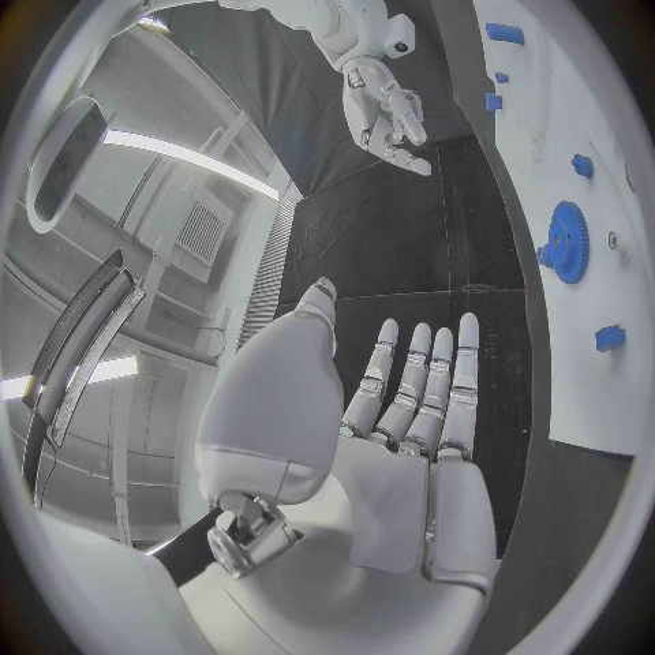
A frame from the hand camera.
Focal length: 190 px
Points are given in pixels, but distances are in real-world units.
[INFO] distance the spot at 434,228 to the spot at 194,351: 228 centimetres
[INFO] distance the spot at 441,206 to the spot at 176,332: 273 centimetres
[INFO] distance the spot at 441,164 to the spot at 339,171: 68 centimetres
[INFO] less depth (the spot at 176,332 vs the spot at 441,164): the spot at 441,164
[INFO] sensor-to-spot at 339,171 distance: 109 centimetres
